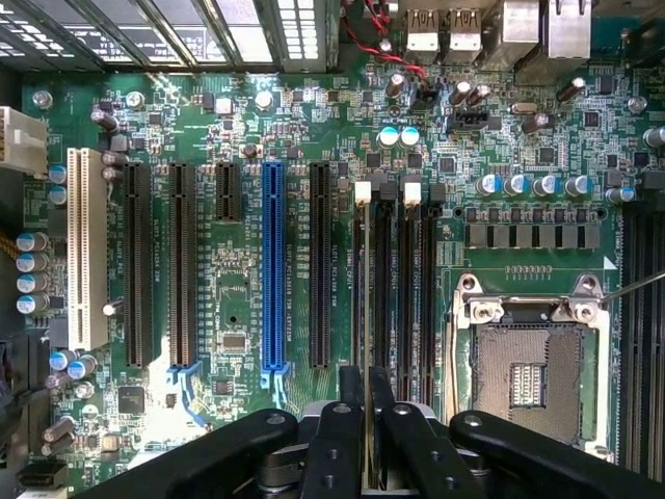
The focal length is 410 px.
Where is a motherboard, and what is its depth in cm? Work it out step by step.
Pixel: (257, 233)
Edge pixels: (44, 284), (620, 253)
Apparent size = √((620 - 44)² + (284 - 253)²) = 577 px
True size ≈ 26.6 cm
Distance from the camera = focal length × true size / apparent size = 410 × 26.6 / 577 = 18.9 cm
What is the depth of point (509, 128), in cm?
18.6
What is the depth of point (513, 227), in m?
0.182
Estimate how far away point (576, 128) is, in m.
0.186
